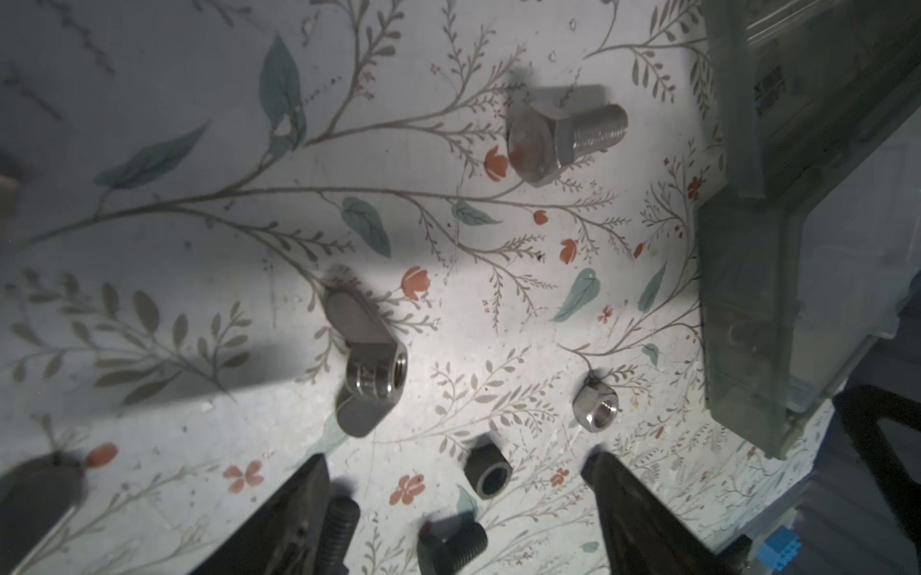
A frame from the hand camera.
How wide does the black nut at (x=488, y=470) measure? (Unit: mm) 20 mm
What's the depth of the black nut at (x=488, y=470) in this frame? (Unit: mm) 155 mm
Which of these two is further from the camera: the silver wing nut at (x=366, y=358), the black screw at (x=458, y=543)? the black screw
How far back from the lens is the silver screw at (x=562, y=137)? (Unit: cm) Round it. 11 cm
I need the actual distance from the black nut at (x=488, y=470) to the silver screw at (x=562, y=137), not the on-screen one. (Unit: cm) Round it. 14 cm
